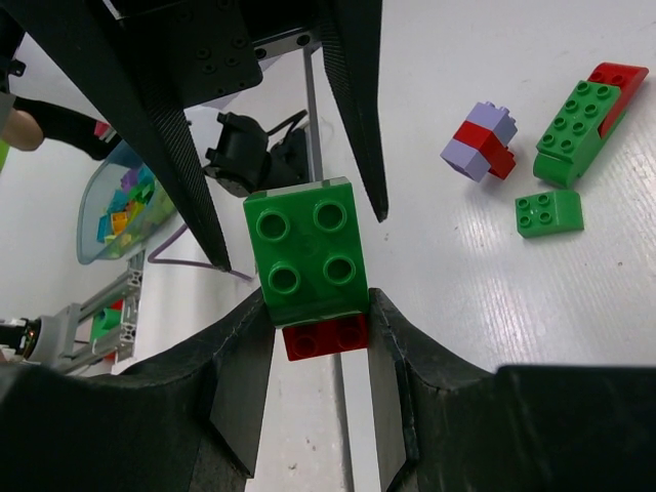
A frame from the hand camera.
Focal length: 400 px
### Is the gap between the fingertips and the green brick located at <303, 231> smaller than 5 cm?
yes

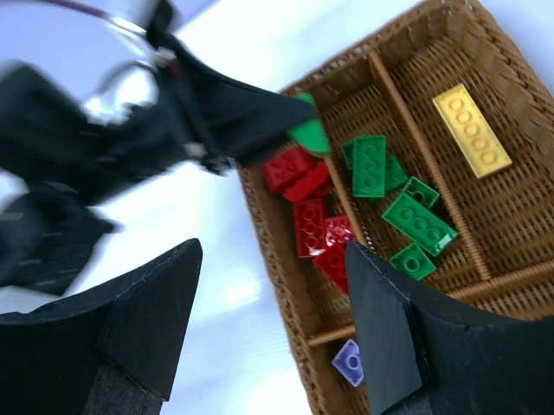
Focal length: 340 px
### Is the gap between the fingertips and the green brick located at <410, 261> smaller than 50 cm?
yes

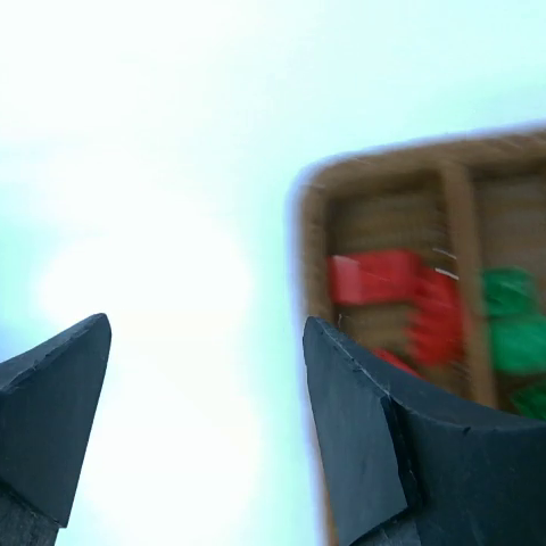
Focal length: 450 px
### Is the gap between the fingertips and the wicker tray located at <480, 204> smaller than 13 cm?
no

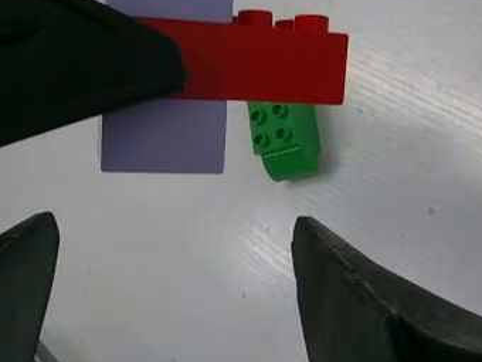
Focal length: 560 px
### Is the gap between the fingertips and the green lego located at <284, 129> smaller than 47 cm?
yes

